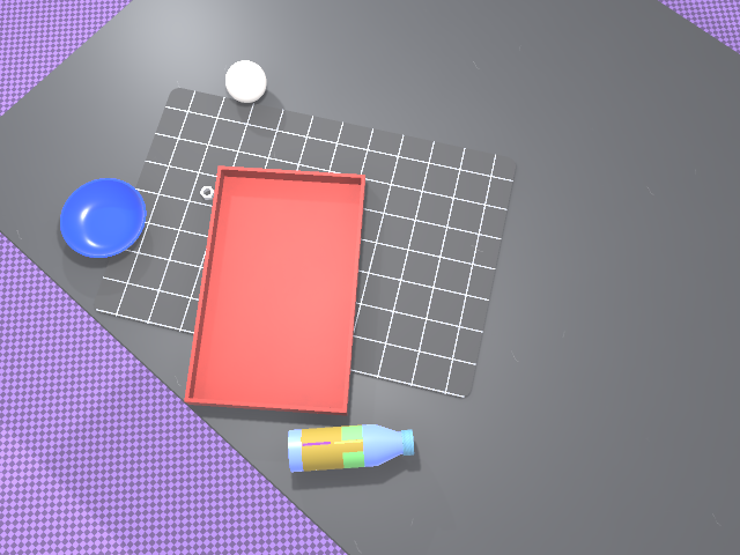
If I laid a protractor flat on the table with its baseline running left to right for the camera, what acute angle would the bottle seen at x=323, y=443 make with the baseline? Approx. 4°.
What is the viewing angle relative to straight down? Approx. 18°.
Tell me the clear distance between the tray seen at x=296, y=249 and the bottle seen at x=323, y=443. Approx. 0.015 meters.
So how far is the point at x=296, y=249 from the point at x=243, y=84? Approx. 0.236 meters.
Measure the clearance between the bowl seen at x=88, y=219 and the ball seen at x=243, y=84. Approx. 0.184 meters.
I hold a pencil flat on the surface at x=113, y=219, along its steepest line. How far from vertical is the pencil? Approx. 90°.
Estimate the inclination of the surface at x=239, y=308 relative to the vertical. Approx. 90°.
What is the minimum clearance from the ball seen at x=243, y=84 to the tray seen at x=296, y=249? Approx. 0.100 meters.
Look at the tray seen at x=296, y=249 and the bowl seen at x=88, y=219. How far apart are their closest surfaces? Approx. 0.085 meters.
